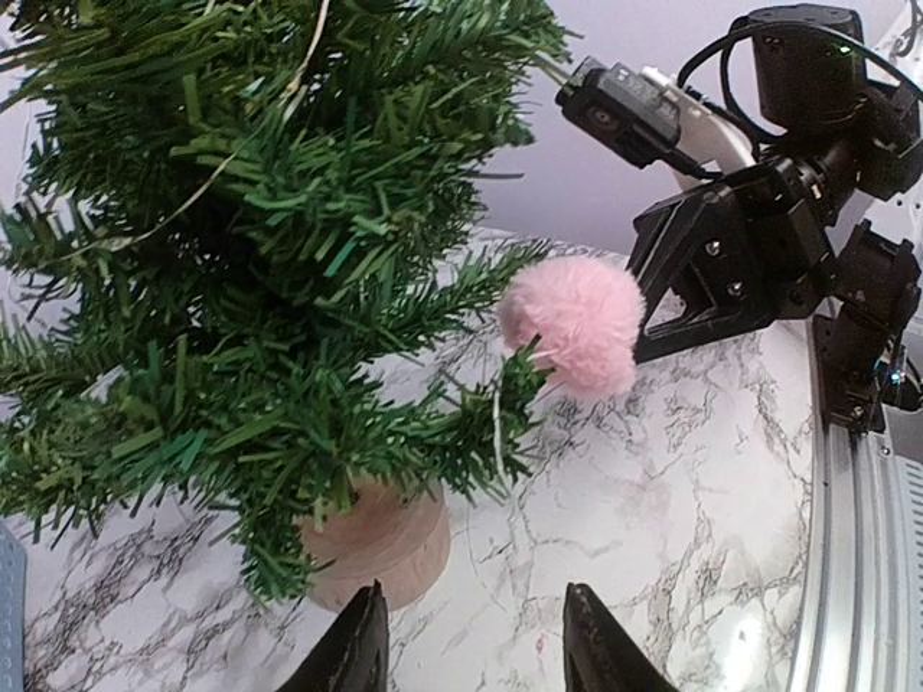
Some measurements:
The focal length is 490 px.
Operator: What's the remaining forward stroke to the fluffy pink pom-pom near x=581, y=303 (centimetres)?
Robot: 10.2 cm
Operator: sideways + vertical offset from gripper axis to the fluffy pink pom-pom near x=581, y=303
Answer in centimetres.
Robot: right: 3.9 cm and up: 3.3 cm
